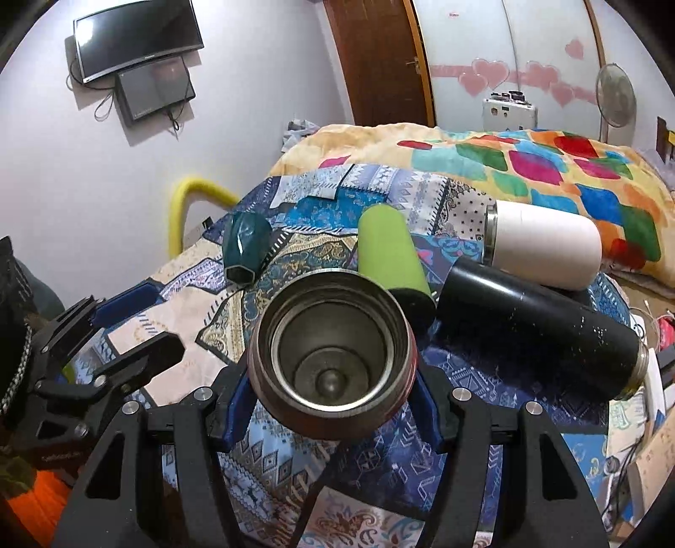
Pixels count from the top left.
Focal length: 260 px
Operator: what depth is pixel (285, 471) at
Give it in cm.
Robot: 15.4 cm
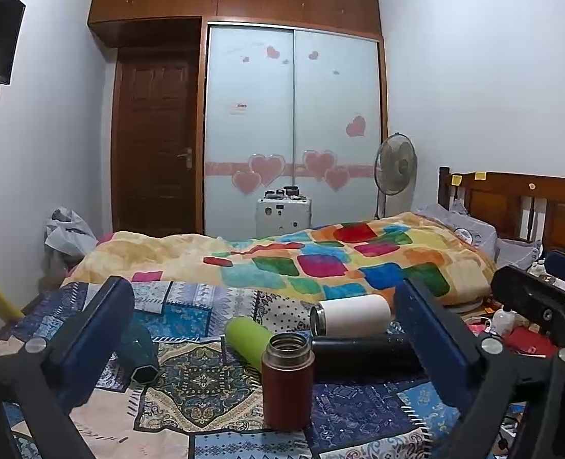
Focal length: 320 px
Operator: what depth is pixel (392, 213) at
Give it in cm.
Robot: 247.1 cm
